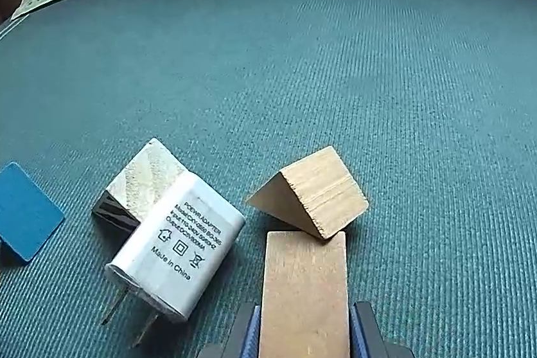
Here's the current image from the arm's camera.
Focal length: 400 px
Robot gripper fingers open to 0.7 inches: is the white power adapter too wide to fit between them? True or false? True.
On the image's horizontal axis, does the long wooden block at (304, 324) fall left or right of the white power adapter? right
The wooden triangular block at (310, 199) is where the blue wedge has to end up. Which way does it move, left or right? right
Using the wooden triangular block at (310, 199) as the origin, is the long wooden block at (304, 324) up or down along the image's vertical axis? down
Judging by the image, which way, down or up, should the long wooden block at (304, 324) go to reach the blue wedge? up
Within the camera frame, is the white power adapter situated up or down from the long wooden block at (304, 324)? up
